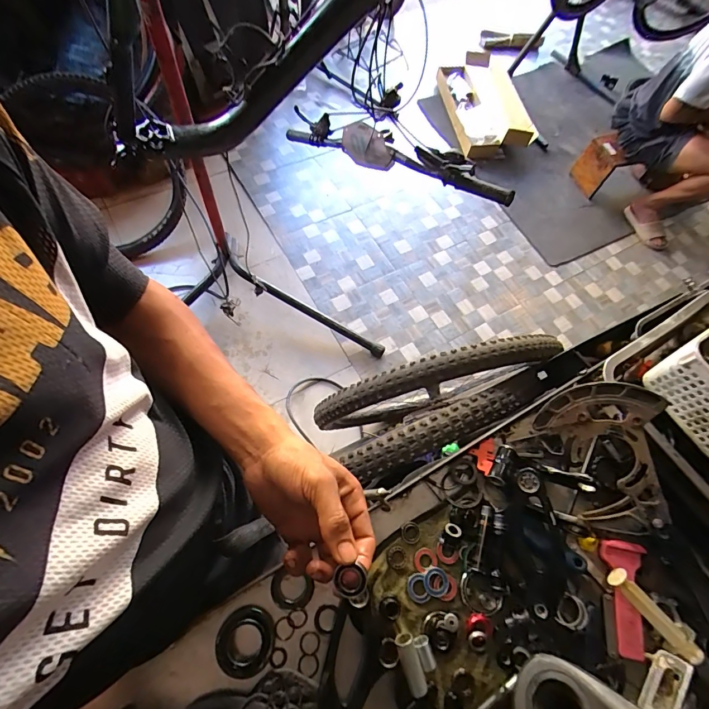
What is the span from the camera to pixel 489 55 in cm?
214.8

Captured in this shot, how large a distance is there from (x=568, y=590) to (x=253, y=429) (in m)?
0.428

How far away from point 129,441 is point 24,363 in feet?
0.361

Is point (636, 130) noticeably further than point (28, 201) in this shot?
Yes

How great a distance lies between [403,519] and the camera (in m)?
0.484

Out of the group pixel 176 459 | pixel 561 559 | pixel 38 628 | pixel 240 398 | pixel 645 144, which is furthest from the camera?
pixel 645 144

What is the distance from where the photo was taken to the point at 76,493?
0.233 meters

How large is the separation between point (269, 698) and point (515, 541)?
319 mm

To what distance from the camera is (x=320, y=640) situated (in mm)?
425

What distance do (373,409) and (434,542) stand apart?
835 mm

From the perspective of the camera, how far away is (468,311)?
5.381 feet

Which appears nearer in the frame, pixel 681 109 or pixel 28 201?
pixel 28 201

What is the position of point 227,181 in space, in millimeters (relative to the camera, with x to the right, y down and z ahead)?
(-513, -700, 1547)

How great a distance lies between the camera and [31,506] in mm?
204

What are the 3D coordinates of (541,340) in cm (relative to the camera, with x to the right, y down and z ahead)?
(40.3, -2.9, 82.4)

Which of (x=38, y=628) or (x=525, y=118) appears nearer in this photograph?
(x=38, y=628)

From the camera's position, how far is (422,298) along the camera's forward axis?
1640 millimetres

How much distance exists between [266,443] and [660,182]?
2176 millimetres

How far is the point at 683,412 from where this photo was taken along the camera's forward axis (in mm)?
453

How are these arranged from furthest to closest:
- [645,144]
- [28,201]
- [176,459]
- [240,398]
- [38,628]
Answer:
[645,144]
[240,398]
[176,459]
[28,201]
[38,628]

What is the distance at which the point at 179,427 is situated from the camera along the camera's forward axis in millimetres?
362

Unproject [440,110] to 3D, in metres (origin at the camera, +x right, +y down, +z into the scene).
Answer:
(0.463, -1.317, 2.070)

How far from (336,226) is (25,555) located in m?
1.713
